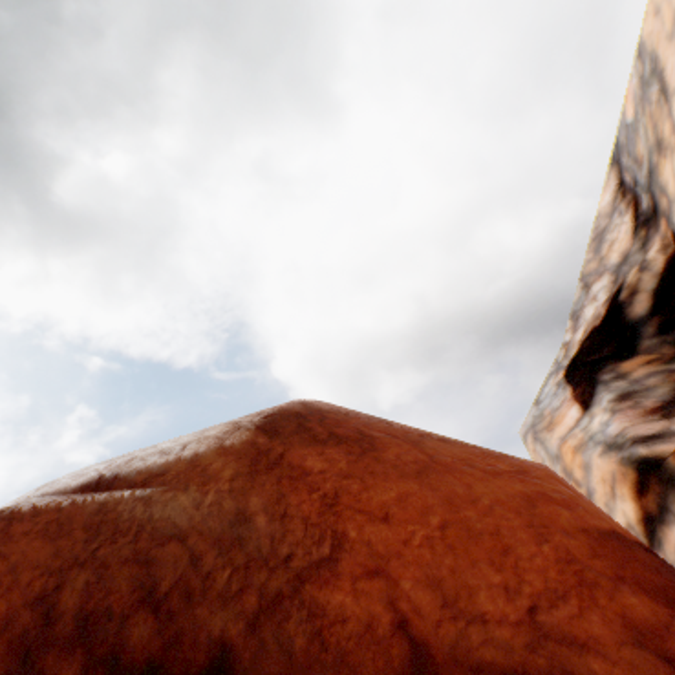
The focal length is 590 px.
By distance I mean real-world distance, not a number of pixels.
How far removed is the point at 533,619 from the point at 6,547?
92.2 inches

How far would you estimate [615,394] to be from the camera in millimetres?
10838

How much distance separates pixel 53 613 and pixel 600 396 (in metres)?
10.6

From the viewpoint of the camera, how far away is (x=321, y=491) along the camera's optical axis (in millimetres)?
2478

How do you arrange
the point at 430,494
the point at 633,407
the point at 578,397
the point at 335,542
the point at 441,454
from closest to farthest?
1. the point at 335,542
2. the point at 430,494
3. the point at 441,454
4. the point at 633,407
5. the point at 578,397

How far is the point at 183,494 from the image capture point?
2556mm

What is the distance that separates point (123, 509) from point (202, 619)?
748 mm

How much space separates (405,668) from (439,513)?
0.65 m

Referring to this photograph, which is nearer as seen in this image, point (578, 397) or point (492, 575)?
point (492, 575)

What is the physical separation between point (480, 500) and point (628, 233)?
13377 millimetres

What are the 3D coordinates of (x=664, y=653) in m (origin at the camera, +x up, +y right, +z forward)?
(-1.02, 1.04, 1.83)

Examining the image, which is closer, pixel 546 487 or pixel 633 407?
pixel 546 487

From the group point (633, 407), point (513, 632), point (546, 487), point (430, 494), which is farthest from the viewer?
point (633, 407)

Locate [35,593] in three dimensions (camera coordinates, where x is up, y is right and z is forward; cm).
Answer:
(-115, -134, 241)

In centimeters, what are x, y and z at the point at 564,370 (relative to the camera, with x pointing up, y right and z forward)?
(-86, 507, 1355)

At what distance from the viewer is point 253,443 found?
2712 mm

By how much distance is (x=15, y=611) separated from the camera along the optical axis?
238 cm

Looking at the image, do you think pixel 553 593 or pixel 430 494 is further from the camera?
pixel 430 494

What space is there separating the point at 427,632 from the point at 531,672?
349 millimetres

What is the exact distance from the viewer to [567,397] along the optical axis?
487 inches

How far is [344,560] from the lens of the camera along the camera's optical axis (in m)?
2.22

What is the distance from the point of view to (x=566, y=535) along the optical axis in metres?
2.28

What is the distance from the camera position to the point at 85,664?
207 centimetres
